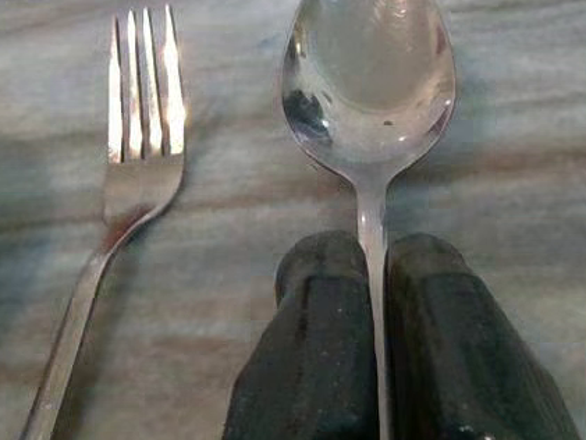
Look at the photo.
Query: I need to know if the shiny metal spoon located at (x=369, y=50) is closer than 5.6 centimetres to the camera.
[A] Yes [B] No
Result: B
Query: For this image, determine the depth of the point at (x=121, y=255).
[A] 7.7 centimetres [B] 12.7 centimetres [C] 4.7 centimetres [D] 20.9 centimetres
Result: B
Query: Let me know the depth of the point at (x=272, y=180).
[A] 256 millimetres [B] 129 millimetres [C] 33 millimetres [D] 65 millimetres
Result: B
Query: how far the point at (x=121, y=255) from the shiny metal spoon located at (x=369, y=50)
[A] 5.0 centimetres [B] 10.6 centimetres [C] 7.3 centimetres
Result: C
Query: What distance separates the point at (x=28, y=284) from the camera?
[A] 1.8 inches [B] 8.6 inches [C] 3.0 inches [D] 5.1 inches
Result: D
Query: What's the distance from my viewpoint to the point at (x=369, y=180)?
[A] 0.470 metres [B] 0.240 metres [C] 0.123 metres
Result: C
